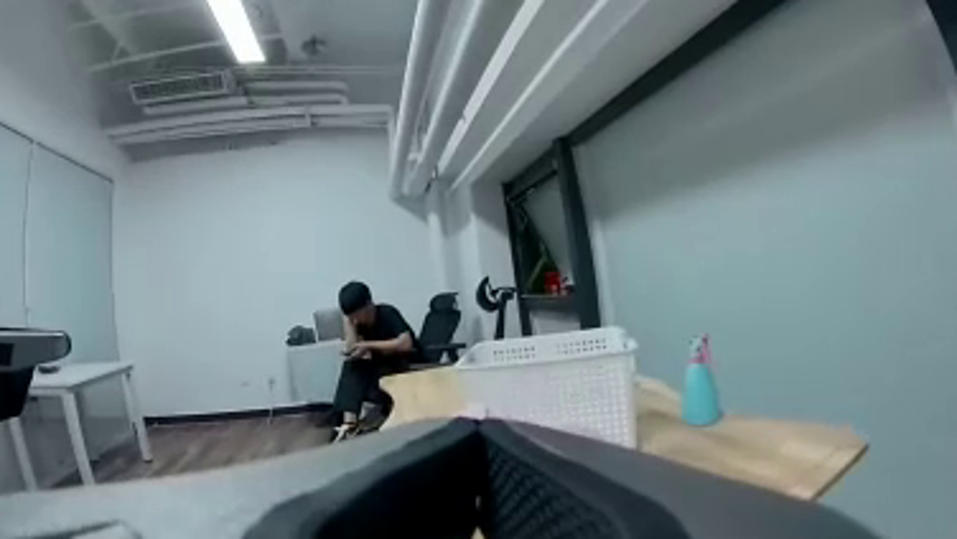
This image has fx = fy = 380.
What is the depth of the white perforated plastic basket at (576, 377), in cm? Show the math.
True size ≈ 32.6 cm
Edges: (464, 387), (632, 387)
Apparent size = 632 − 464 = 168 px
Distance = focal length × true size ÷ apparent size = 380 × 32.6 ÷ 168 = 73.7 cm
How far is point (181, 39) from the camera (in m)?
2.725
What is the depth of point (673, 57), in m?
1.236
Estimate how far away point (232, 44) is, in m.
2.207
